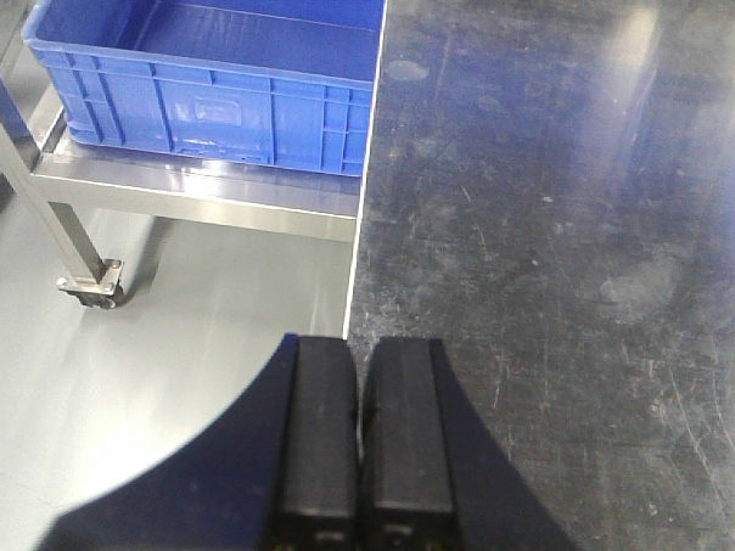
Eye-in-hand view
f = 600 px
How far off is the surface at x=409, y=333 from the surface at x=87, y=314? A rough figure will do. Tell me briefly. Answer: Straight line: 107 centimeters.
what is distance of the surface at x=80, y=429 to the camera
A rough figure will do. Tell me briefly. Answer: Somewhere near 105 centimeters.
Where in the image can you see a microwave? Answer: I don't see any microwave in this image.
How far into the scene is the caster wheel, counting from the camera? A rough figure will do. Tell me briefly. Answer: 107 centimeters from the camera.
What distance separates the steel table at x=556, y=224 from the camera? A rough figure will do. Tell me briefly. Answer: Roughly 31 centimeters.
